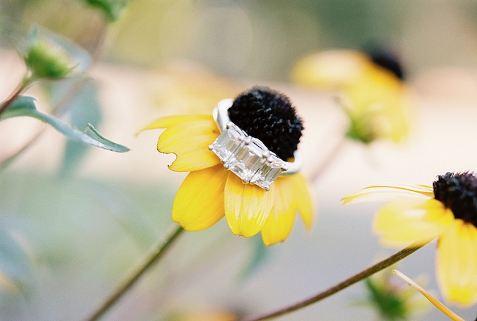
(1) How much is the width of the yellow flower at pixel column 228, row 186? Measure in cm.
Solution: about 3.8 cm
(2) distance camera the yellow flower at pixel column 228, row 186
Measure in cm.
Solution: about 13.7 cm
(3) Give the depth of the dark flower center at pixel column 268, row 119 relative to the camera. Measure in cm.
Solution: about 14.5 cm
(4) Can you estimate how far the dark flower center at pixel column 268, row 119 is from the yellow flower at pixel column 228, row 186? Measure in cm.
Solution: about 1.8 cm
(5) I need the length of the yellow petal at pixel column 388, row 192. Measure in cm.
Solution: about 1.8 cm
